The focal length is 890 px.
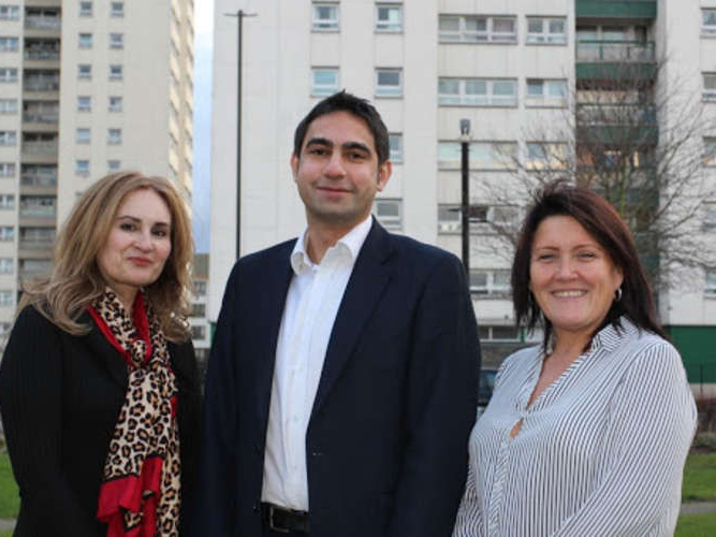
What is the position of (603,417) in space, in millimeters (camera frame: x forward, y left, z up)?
(3109, -861, -521)

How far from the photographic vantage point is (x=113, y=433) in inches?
154

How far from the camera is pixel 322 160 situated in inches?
156

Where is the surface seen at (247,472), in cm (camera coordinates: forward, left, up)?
(382, 48, -88)

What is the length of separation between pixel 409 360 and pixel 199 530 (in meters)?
1.22

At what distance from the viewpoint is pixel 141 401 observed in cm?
396

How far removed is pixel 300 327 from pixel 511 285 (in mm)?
956

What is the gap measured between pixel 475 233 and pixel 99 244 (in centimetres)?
3441

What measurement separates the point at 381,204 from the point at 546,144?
13700mm

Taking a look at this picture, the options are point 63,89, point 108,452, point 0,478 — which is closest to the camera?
point 108,452

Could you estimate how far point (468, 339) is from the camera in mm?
3772

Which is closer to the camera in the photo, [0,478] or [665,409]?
[665,409]

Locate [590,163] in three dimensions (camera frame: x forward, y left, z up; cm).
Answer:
(2298, -603, 271)

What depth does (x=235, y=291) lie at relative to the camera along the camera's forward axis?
4.22 m

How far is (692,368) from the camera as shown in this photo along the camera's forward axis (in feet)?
123

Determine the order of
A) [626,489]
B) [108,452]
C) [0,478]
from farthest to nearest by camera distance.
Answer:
1. [0,478]
2. [108,452]
3. [626,489]

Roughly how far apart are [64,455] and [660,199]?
25.8 metres

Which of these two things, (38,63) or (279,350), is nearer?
(279,350)

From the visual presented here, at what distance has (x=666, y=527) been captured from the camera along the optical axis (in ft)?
10.1

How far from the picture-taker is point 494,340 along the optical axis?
36.8 m

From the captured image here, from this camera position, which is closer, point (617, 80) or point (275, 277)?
point (275, 277)

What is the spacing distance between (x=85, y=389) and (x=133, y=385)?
8.4 inches

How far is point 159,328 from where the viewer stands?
4.40 meters
